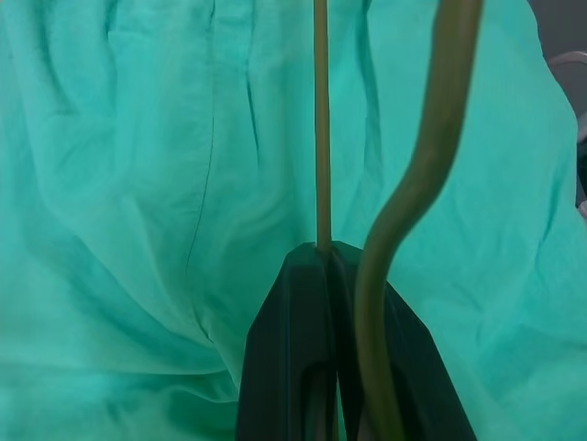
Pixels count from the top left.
Question: How far apart are the surface at (271,250) and the surface at (108,186) in real space, point to point?
Answer: 6.5 cm

Question: I'm wondering how far the surface at (555,280) is from the surface at (521,160).
Answer: 5.0 cm

Question: How far does the camera sit from the surface at (521,160)?
Answer: 14.7 cm

Question: The surface at (203,155) from the surface at (385,116), distance?
Answer: 7.4 cm

Question: From the camera, how far is the surface at (241,161)?
Answer: 13.8 cm

